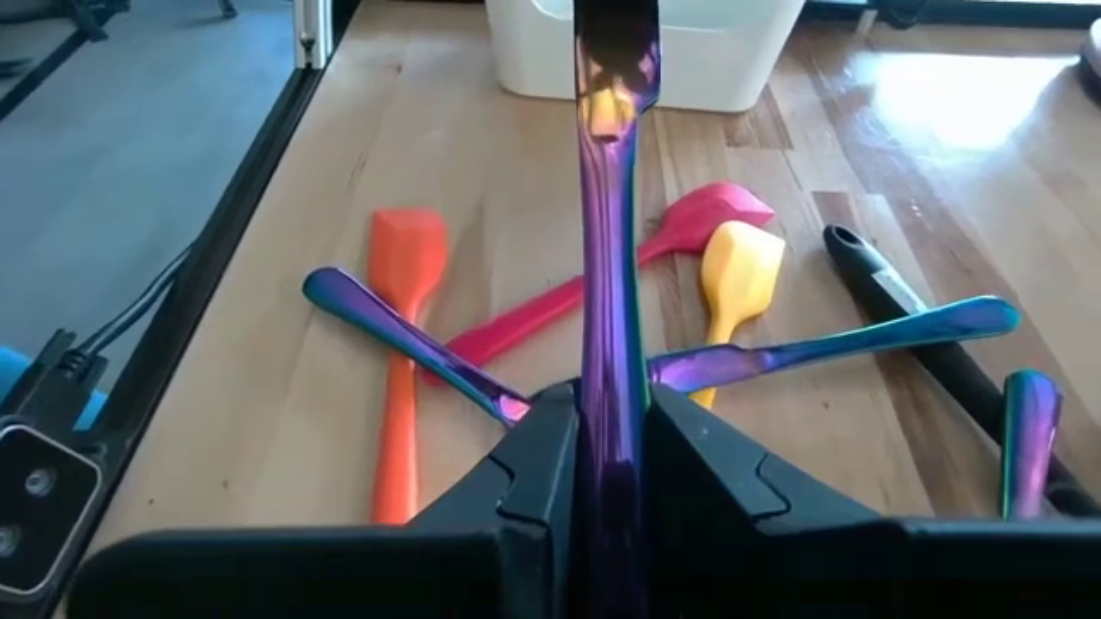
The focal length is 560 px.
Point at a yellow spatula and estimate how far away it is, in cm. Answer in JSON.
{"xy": [737, 267], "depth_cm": 27.9}
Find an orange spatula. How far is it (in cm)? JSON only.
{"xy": [398, 422], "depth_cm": 22.5}
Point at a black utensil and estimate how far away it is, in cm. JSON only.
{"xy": [962, 380], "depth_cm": 23.9}
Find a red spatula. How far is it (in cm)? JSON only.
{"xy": [699, 217], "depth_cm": 30.2}
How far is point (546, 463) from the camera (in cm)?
7.1
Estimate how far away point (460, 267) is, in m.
0.283
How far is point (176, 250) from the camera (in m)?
1.340
